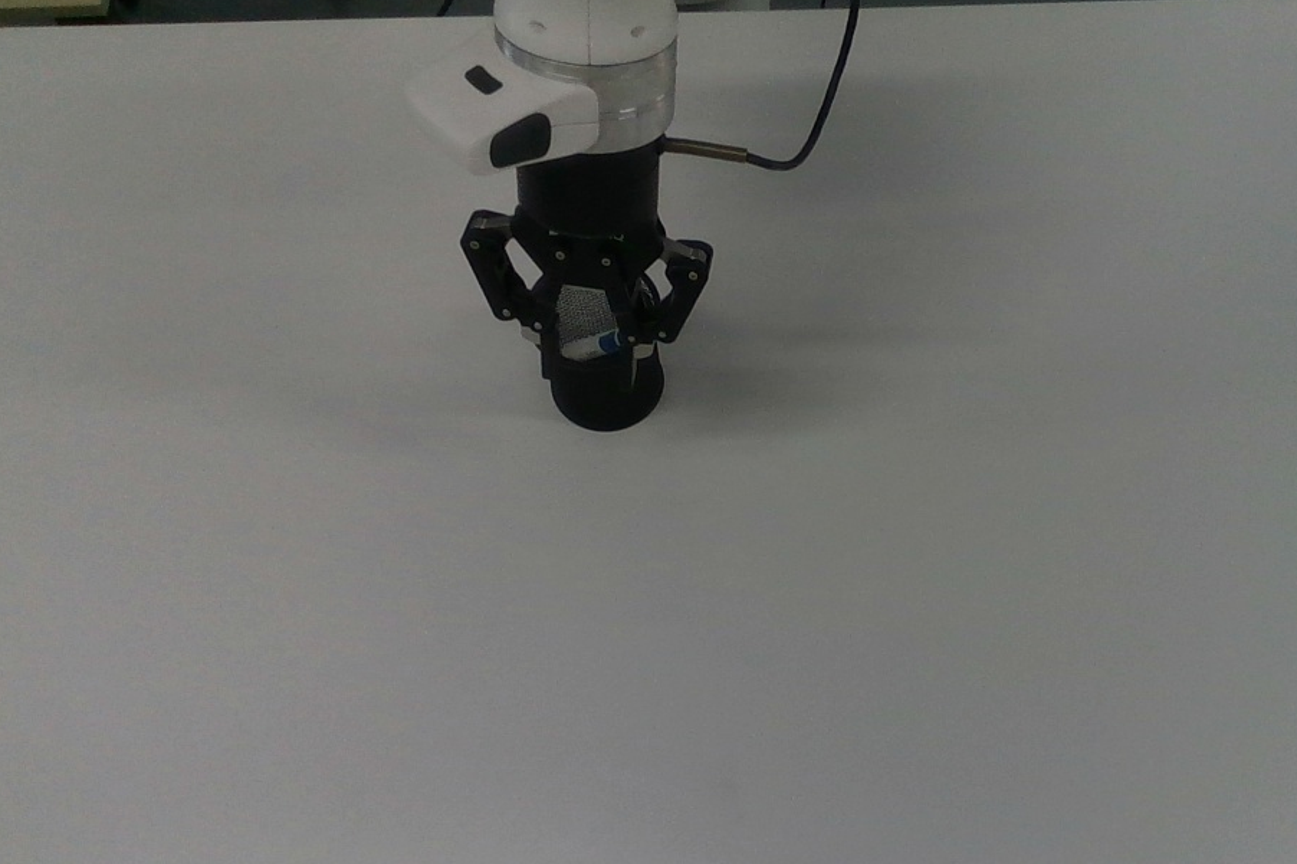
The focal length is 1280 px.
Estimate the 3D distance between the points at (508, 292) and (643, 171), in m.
0.123
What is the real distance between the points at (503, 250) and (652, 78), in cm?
15.3
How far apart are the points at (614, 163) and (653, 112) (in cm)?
3.2
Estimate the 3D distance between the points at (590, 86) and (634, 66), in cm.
2.3
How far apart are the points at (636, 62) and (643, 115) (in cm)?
3.0
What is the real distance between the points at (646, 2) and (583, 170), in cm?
9.1
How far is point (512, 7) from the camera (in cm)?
58.7
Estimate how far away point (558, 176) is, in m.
0.642
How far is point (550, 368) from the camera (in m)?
0.769
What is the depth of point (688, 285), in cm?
71.2
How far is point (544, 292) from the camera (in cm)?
71.9
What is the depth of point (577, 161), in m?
0.636
